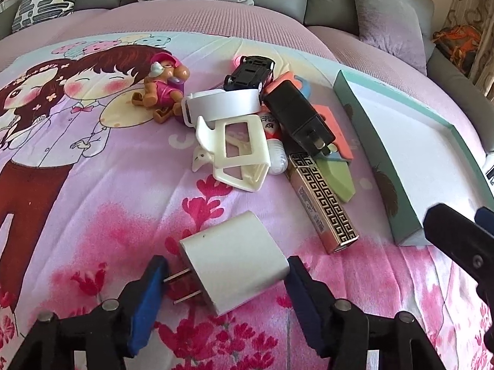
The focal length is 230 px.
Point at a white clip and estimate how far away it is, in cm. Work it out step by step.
Position in the image: (253, 161)
Edges: (196, 147), (269, 155)
Apparent size = √((269 - 196)² + (155 - 147)²) = 73 px
Physical size ≈ 4.6 cm
Depth = focal length · physical size / apparent size = 230 · 4.6 / 73 = 14.5 cm
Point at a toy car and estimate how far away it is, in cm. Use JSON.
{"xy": [255, 69], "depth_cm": 20.3}
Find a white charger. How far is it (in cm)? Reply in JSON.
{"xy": [234, 258], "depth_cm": 10.6}
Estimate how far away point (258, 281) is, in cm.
10.1
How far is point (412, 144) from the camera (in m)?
0.226
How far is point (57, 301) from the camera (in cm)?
9.8
